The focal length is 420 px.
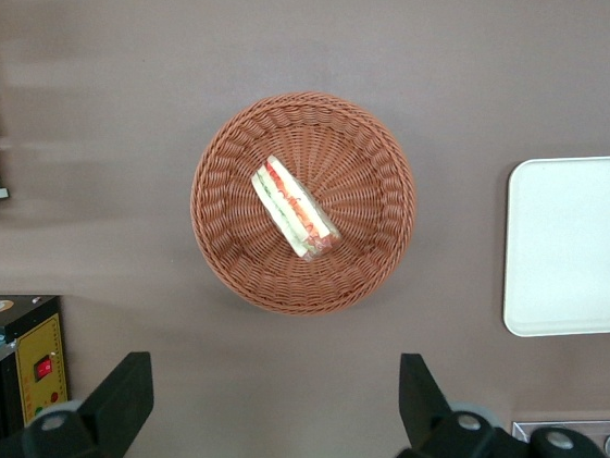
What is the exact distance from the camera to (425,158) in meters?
0.59

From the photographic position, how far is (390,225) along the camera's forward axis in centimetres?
57.3

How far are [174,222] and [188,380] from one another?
246 mm

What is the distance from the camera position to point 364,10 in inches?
22.04

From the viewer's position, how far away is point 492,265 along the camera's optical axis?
621 millimetres

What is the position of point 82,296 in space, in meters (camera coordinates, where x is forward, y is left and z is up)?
(0.629, 0.331, -0.100)

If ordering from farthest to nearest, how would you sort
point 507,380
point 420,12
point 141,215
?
point 507,380
point 141,215
point 420,12

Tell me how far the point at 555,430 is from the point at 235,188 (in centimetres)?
52.5

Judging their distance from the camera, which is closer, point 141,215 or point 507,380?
point 141,215

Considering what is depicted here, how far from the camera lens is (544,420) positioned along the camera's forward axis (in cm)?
66.3

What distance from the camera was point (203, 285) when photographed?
627mm

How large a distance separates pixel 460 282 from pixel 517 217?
0.12m

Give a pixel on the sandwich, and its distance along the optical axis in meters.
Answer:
[296, 207], 0.506 meters

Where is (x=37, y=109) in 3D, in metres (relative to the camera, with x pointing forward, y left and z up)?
(0.583, 0.370, 0.166)

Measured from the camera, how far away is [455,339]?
64.1 centimetres

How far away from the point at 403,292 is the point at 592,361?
31.9cm

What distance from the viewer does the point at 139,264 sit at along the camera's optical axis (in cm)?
62.1

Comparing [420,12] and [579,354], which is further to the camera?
[579,354]
